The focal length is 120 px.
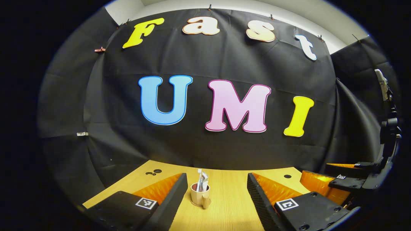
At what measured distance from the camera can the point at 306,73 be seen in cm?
55.1

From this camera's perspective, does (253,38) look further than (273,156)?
No

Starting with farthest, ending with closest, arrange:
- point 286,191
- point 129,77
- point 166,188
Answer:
point 129,77, point 166,188, point 286,191

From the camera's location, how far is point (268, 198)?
2.85 inches

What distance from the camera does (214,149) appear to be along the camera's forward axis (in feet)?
2.267

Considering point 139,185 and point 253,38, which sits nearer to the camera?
point 139,185

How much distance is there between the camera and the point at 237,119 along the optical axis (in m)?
0.647

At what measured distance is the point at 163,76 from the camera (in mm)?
640

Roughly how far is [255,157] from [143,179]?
69.3cm

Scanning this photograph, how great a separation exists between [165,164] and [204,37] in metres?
0.959

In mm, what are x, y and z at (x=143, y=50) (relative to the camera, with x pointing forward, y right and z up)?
(628, -425, 493)

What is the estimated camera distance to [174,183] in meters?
0.115

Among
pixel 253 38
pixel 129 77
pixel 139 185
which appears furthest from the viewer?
pixel 129 77

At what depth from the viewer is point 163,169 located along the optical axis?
0.677 meters

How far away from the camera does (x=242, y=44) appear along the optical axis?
1.964ft

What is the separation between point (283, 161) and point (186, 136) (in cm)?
68.3

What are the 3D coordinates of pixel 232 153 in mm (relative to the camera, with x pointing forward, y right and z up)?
(691, 159, -263)

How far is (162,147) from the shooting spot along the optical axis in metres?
0.723

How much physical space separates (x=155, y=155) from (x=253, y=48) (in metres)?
0.990

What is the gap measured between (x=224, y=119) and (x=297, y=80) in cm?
53.8

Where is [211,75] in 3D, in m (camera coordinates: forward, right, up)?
(0.630, 0.028, 0.245)

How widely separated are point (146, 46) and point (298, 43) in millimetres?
1020

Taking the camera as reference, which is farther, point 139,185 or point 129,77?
point 129,77
